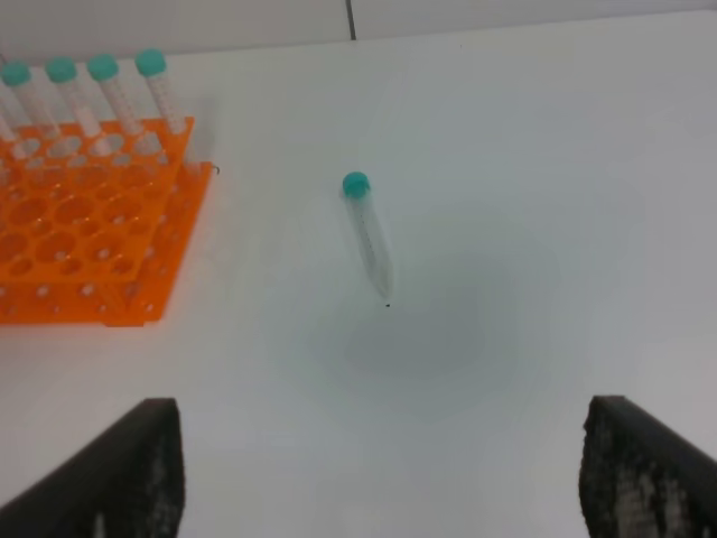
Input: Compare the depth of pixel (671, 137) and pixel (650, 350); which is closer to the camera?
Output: pixel (650, 350)
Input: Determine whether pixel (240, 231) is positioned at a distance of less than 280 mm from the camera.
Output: no
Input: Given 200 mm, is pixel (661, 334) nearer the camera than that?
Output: no
